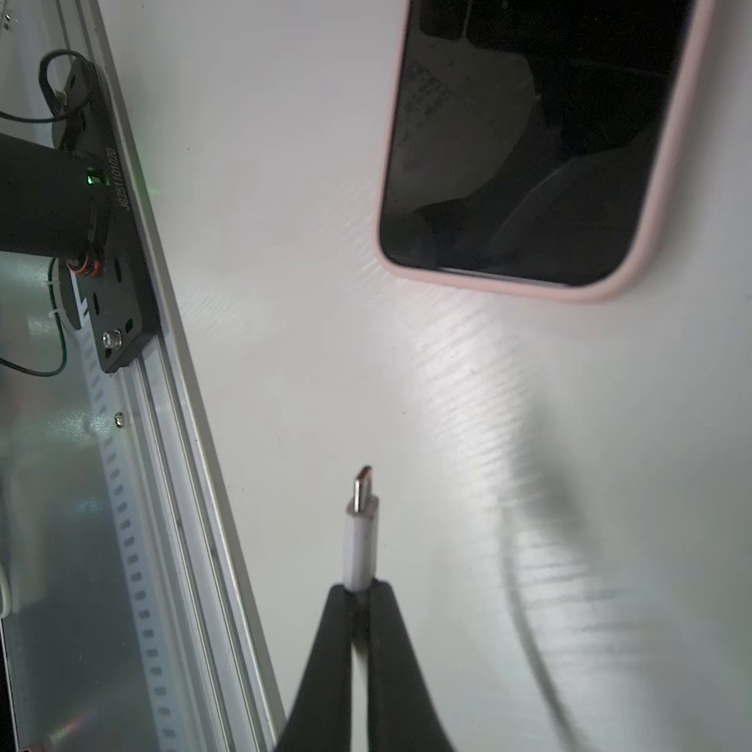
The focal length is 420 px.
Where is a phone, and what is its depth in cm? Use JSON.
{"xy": [543, 105], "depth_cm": 10.2}
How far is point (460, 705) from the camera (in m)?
0.14
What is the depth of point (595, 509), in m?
0.11
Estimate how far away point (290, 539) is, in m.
0.18
